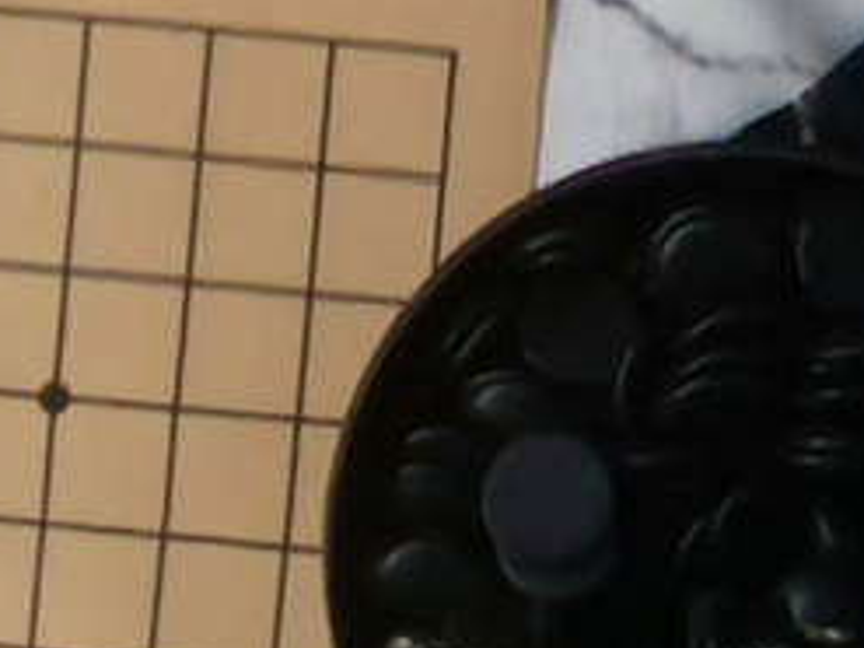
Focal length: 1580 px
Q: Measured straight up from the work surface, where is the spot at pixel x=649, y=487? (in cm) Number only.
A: 3.8
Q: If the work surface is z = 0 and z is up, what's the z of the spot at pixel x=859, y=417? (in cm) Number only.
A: 3.8
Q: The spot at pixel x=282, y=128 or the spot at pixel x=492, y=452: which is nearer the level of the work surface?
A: spot at pixel x=282, y=128
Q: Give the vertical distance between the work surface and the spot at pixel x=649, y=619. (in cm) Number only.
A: 3.7
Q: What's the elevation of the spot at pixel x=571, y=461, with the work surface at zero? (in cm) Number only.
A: 3.8
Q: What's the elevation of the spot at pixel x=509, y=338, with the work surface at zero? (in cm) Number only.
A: 3.8
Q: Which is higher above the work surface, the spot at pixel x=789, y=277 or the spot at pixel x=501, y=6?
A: spot at pixel x=789, y=277
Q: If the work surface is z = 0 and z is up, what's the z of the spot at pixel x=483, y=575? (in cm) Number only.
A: 3.9
